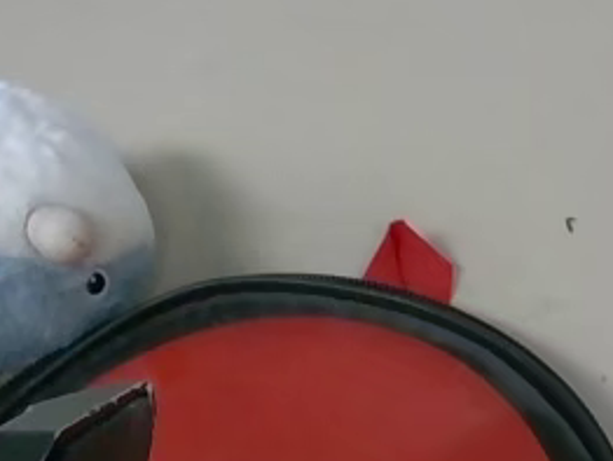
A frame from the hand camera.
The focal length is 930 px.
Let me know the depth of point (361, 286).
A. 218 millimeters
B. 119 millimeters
A
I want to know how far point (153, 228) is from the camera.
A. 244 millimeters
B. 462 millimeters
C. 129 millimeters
A
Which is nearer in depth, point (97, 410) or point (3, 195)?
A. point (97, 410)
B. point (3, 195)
A
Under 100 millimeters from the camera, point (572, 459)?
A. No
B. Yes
A
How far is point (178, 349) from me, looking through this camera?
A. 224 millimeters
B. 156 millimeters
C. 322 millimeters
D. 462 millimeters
A
